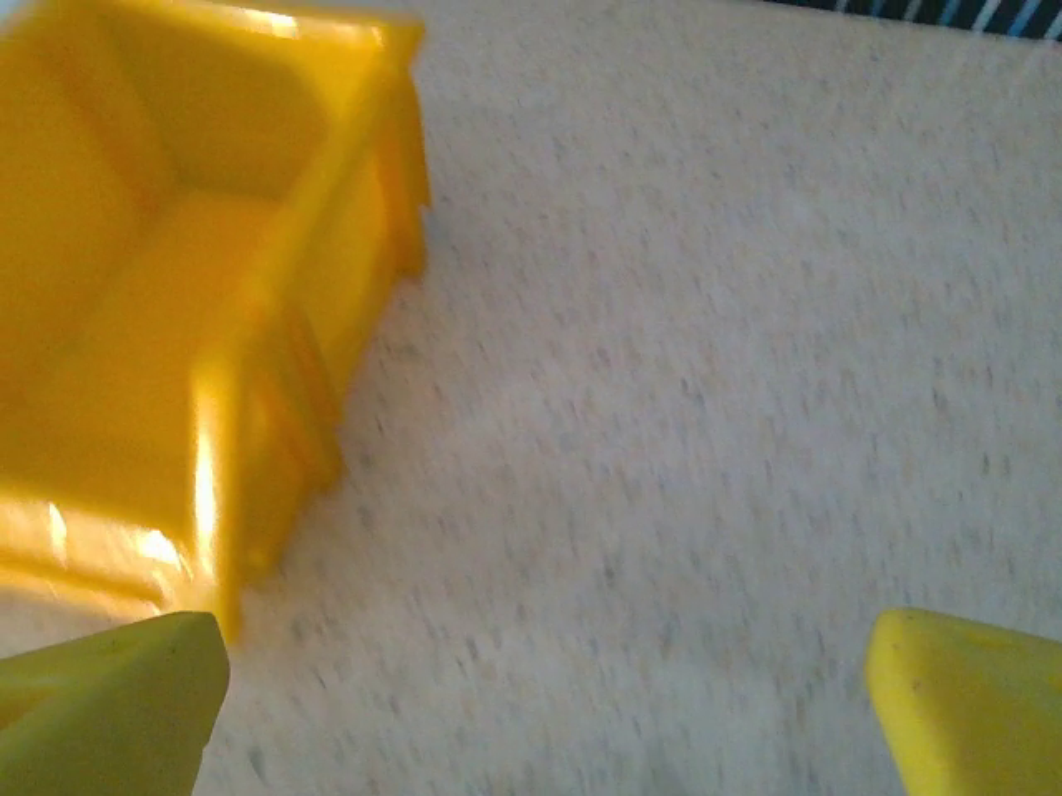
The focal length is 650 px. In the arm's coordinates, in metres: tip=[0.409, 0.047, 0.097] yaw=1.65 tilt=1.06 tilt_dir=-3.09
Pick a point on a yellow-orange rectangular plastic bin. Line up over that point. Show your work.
Yellow-orange rectangular plastic bin: pixel (185, 332)
Going straight down, the gripper lands at: (527, 733)
Gap right in the picture ≈ -0.119 m
Gap up in the picture ≈ 0.126 m
Picture right, in the arm's axes = (cos(yaw), sin(yaw)) = (cos(1.65), sin(1.65)) = (-0.079, 0.997)
Picture up, in the arm's axes = (-sin(yaw), cos(yaw)) = (-0.997, -0.079)
Move = gap right · picture right + gap up · picture up = -0.119 · (-0.079, 0.997) + 0.126 · (-0.997, -0.079) = (-0.116, -0.129) m
New position = tip + move = (0.409, 0.047) + (-0.116, -0.129) = (0.293, -0.082) m
Length of the move = √((-0.116)² + (-0.129)²) = 0.173 m
Already lined up (within 0.02 m)? 0.173 ≥ 0.02, so no
